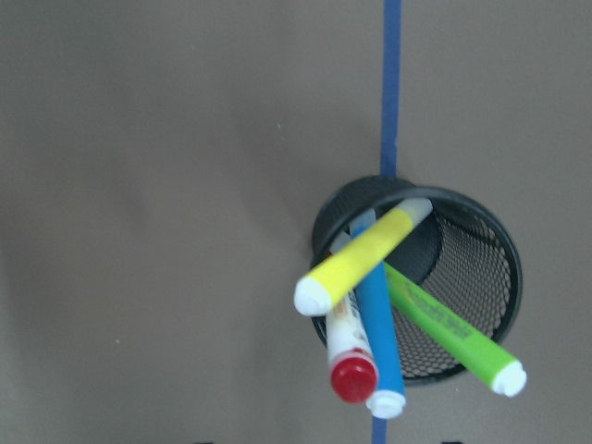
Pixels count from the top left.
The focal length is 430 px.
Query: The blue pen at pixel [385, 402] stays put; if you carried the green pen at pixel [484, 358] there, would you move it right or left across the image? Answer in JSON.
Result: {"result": "left"}
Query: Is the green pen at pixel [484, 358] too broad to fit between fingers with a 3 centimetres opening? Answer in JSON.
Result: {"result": false}
